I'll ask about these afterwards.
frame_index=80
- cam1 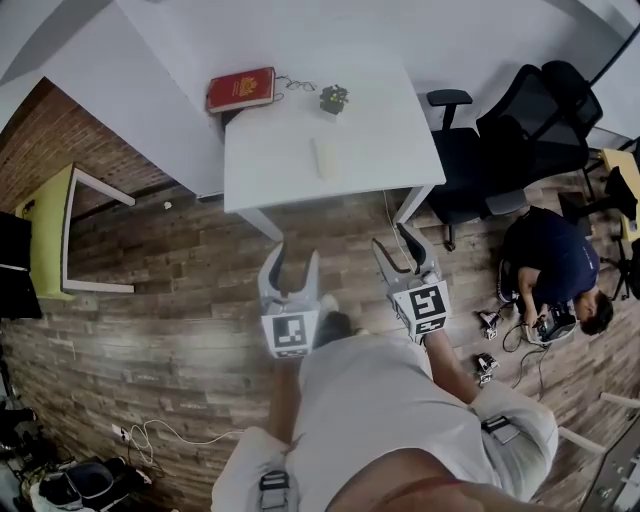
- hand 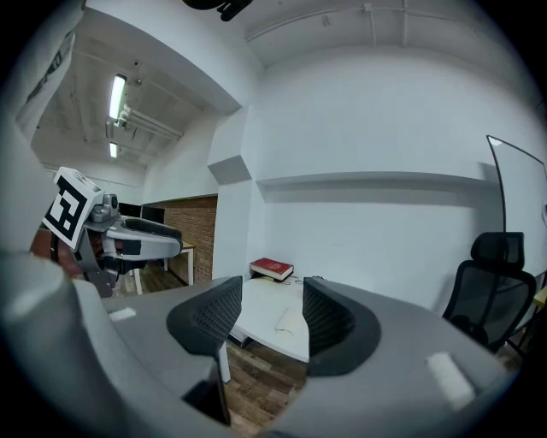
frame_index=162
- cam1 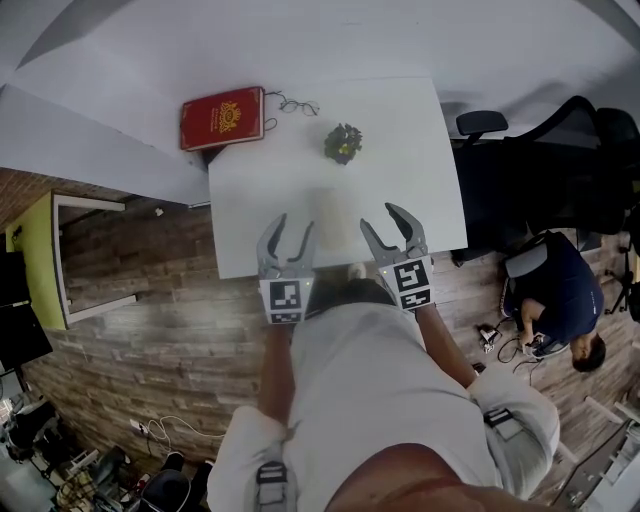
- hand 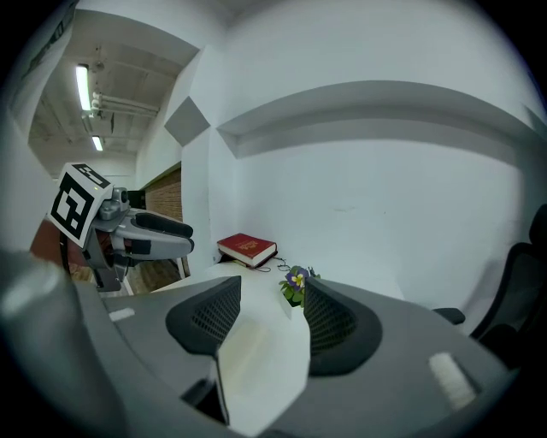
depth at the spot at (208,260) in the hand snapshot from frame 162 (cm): 67
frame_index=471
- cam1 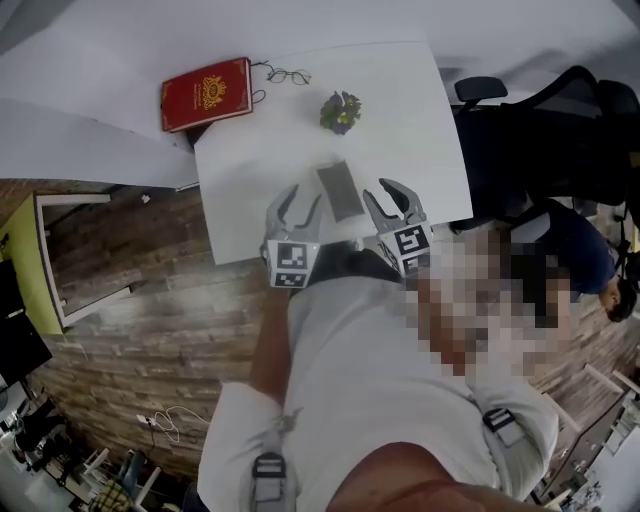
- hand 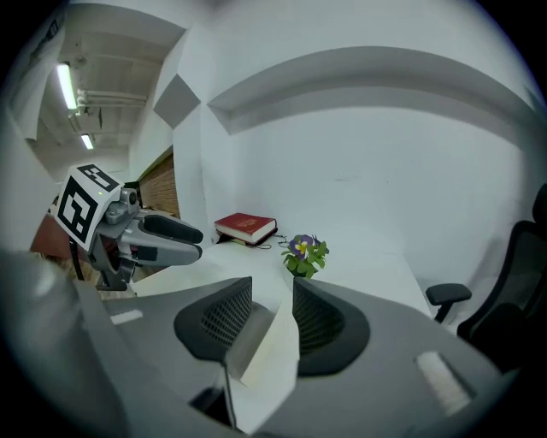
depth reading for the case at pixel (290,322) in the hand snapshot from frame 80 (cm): 40
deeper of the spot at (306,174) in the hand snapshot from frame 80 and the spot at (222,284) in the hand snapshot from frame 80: spot at (306,174) in the hand snapshot from frame 80
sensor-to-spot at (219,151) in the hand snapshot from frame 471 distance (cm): 60
